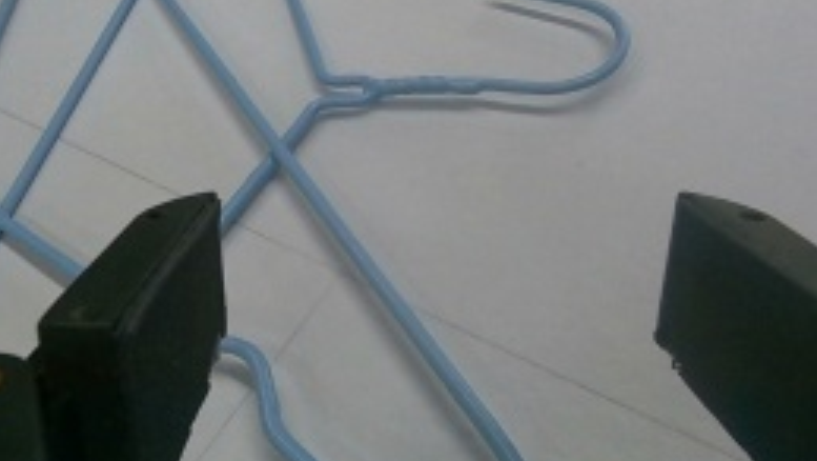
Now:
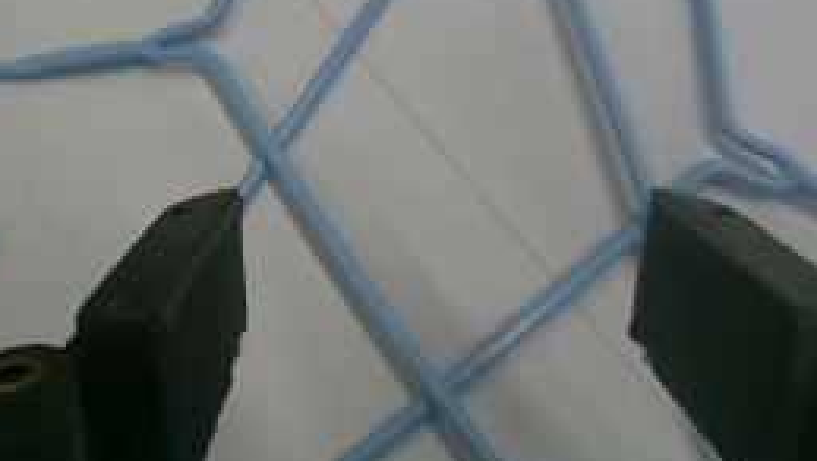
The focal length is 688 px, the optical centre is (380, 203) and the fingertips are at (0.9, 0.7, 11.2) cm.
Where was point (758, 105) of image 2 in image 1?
[343, 57]
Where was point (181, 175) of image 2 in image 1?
out of view
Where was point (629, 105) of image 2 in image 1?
[257, 93]
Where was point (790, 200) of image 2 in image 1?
[379, 105]
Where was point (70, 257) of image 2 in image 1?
out of view
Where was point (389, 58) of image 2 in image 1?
[83, 133]
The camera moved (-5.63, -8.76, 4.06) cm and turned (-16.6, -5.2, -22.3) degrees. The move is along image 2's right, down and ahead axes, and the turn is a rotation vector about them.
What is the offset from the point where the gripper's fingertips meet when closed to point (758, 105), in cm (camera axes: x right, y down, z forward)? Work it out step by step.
In image 1: (343, 57)
Lens distortion: small
With the camera's turn undone = (343, 57) rotated by (16.6, 5.2, 22.3) degrees = (510, -158)
Disparity in y = -158 - 105 = -263 px
Pixels from centre = -158 - 203 = -361 px
Depth = (focal length · move down - pixels from centre · move ahead) / disparity = (688 · (-8.76) - (-361) · 4.06) / (-263) = (-6026.88 - (-1465.66)) / (-263) = -4561.22 / (-263) = 17.3 cm
Right of the camera = (x - centre x) · depth / focal length = (758 - 380) · 17.3 / 688 = 9.5 cm
Down from the camera = (y - centre y) · depth / focal length = (105 - 203) · 17.3 / 688 = -2.5 cm
From the fingertips = (right, down, depth) - fingertips = (9.5, -2.5, 17.3) - (0.9, 0.7, 11.2) = (8.6, -3.2, 6.1) cm
Between the fingers? no
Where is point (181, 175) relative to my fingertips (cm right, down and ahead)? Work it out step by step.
In image 1: out of view, so can't triangulate
Depth by eye ≈ 17.5 cm
Right of the camera = (x - centre x) · depth / focal length = (181 - 380) · 17.5 / 688 = -5.1 cm
Down from the camera = (y - centre y) · depth / focal length = (175 - 203) · 17.5 / 688 = -0.7 cm
From the fingertips = (right, down, depth) - fingertips = (-5.1, -0.7, 17.5) - (0.9, 0.7, 11.2) = (-6.0, -1.4, 6.3) cm
Between the fingers? no
